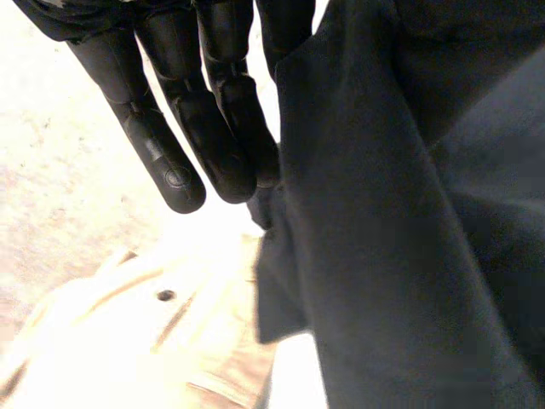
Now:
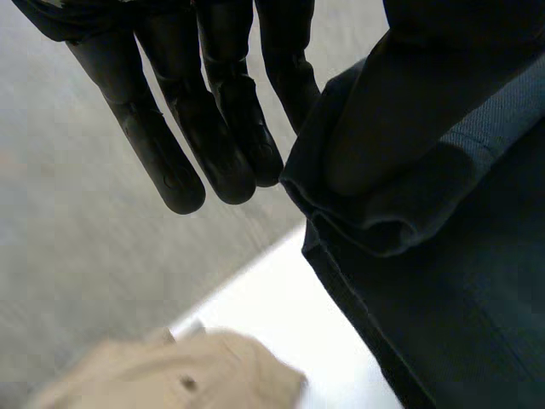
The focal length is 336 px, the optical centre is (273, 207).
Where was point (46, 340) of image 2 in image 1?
[21, 302]
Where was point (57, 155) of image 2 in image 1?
out of view
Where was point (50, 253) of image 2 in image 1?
out of view
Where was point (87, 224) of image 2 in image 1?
out of view
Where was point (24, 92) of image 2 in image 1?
out of view
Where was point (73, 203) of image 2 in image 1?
out of view
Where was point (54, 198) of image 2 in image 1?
out of view
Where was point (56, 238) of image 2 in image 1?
out of view
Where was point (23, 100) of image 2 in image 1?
out of view
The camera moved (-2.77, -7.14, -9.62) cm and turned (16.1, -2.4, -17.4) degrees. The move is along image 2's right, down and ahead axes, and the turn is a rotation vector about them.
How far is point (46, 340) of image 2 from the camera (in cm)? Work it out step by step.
Match in image 1: (21, 302)
Lens distortion: small
With the camera's turn undone = (21, 302) rotated by (-16.1, 2.4, 17.4) degrees = (-11, 321)
Parallax in x = -11 − 46 = -57 px
Pixels from centre = -11 − 273 = -284 px
Depth = (focal length × move right − pixels from centre × move ahead) ÷ parallax = (336 × (-2.77) − (-284) × (-9.62)) ÷ (-57) = (-930.72 − 2732.08) ÷ (-57) = -3662.8 ÷ (-57) = 64.3 cm
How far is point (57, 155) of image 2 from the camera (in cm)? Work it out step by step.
Match in image 1: out of view, so can't triangulate
Depth ≈ 60.2 cm
